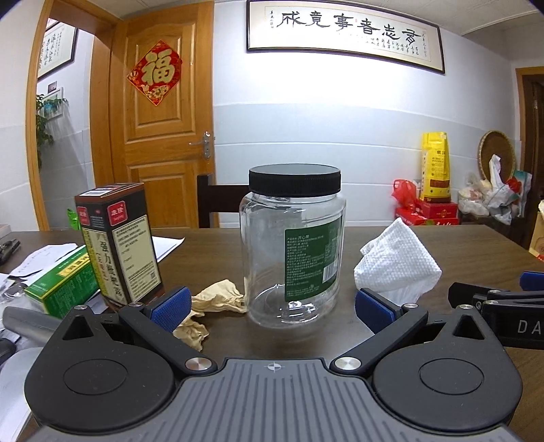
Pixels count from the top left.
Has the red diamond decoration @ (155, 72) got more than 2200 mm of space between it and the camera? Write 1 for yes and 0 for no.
0
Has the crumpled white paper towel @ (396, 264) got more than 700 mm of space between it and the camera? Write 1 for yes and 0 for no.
0
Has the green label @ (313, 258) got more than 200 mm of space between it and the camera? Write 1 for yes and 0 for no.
1
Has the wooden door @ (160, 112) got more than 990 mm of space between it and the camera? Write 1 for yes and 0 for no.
1
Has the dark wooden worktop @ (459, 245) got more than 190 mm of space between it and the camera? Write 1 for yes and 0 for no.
1
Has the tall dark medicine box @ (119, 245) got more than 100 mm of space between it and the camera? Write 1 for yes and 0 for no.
1
